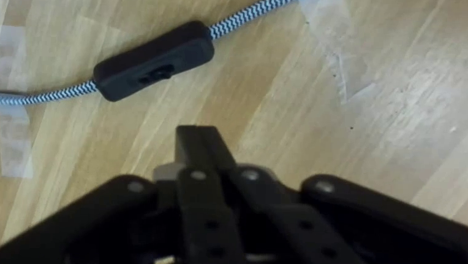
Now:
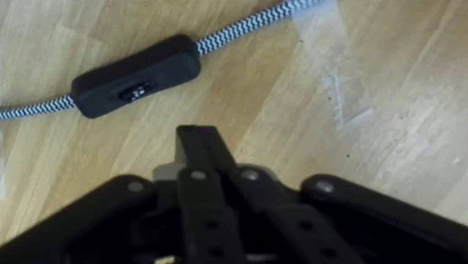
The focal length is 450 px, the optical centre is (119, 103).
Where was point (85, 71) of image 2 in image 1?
[105, 57]
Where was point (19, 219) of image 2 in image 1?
[46, 196]
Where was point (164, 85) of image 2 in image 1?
[180, 69]
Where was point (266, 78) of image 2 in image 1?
[274, 59]
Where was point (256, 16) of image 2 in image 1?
[265, 1]
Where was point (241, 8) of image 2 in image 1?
out of view
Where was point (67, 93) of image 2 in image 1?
[89, 78]
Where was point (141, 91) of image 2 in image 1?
[159, 75]
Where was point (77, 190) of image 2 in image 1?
[99, 167]
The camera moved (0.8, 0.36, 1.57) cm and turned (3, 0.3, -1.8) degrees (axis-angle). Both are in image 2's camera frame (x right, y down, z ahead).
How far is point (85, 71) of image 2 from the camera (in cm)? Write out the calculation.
Same point in image 1: (105, 57)
Lens distortion: small
With the camera's turn undone = (105, 57) rotated by (-3, -0.3, 1.8) degrees = (104, 80)
Shift in x = 104 - 85 = 19 px
Pixels from centre = 104 - 119 = -15 px
Depth = (focal length × move right - pixels from centre × move ahead) / shift = (450 × 0.8 - (-15) × 1.57) / 19 = (360 - (-23.55)) / 19 = 383.55 / 19 = 20.2 cm
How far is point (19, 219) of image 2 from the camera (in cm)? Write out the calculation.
Same point in image 1: (46, 196)
Lens distortion: small
With the camera's turn undone = (46, 196) rotated by (-3, -0.3, 1.8) degrees = (39, 219)
Shift in x = 39 - 19 = 20 px
Pixels from centre = 39 - 119 = -80 px
Depth = (focal length × move right - pixels from centre × move ahead) / shift = (450 × 0.8 - (-80) × 1.57) / 20 = (360 - (-125.6)) / 20 = 485.6 / 20 = 24.3 cm
